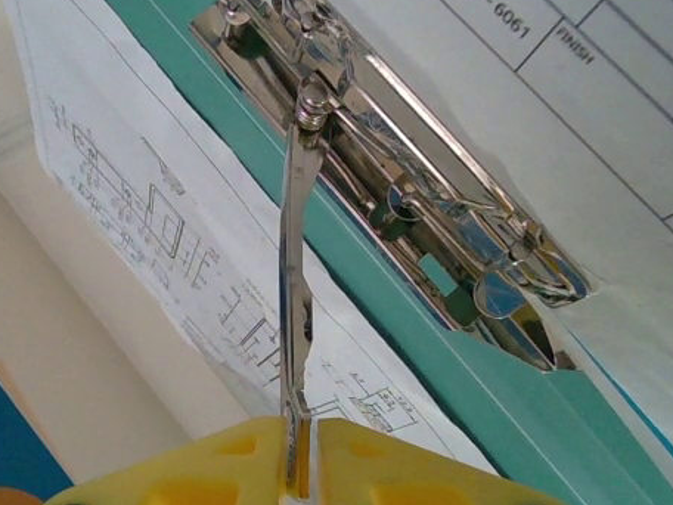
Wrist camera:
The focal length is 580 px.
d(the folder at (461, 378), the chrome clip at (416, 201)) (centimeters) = 5.1
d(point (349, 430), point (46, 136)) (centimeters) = 28.7
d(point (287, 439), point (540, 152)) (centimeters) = 5.6
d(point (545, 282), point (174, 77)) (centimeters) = 11.3
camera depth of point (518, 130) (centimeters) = 8.6
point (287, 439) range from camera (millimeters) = 87
